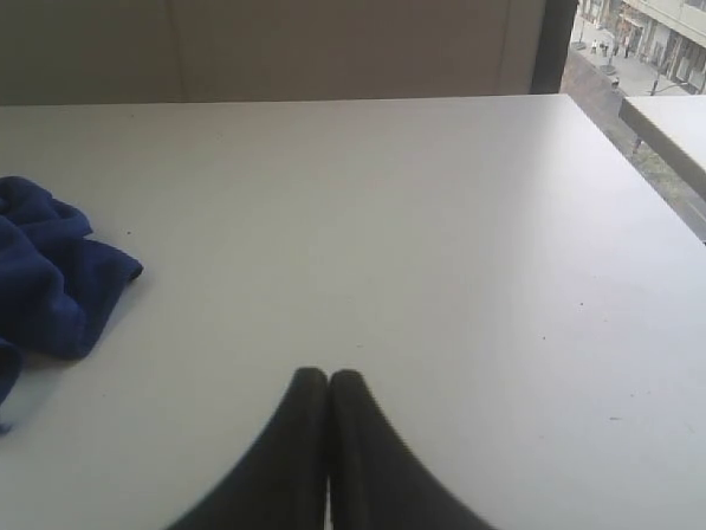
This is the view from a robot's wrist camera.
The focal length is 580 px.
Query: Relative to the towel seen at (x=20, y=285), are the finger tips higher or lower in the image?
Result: Lower.
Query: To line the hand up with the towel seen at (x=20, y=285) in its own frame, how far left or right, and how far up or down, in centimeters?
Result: Left: 18.2cm and down: 6.8cm.
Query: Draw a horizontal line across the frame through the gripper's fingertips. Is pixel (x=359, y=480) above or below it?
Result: Below.
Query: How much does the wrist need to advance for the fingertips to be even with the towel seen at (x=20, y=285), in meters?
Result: 0.229m.
